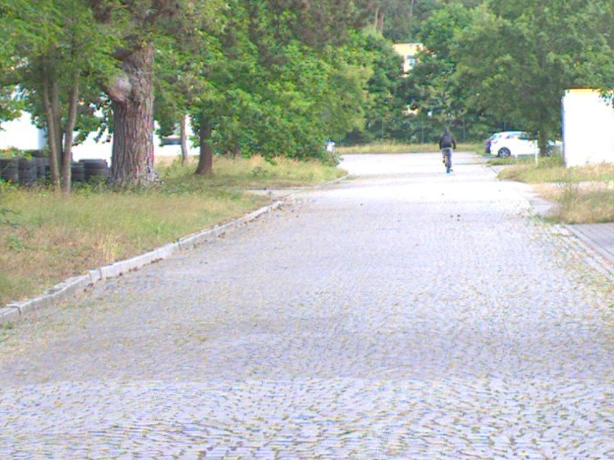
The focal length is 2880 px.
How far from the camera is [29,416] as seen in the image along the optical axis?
53.1 feet

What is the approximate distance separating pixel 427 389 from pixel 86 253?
17093 mm

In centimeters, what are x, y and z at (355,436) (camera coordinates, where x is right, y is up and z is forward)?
(25, -104, 1463)

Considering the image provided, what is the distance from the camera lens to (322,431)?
1486 cm

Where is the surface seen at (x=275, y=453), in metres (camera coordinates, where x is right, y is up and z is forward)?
(-0.15, -1.06, 13.79)

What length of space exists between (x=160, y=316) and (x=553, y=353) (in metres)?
6.41

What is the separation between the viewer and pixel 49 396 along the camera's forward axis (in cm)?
1719

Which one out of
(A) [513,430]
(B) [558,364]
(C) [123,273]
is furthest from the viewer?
(C) [123,273]

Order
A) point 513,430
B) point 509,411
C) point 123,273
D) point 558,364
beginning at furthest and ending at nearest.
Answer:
point 123,273, point 558,364, point 509,411, point 513,430

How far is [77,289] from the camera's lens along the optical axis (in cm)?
2984

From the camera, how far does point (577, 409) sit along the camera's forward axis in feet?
52.6

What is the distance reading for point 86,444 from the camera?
47.5 feet

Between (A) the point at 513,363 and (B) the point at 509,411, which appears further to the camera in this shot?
(A) the point at 513,363

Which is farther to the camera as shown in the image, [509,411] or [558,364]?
[558,364]

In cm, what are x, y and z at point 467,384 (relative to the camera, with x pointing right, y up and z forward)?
(98, -93, 1751)

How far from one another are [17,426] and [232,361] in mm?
4015

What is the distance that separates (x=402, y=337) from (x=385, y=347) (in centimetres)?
79

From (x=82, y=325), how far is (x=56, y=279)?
176 inches

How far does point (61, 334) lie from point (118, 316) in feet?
7.90

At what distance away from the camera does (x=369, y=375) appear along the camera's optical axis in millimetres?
18352

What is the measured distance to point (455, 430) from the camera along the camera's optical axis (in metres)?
14.9

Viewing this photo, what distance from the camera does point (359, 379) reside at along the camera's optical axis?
17965mm
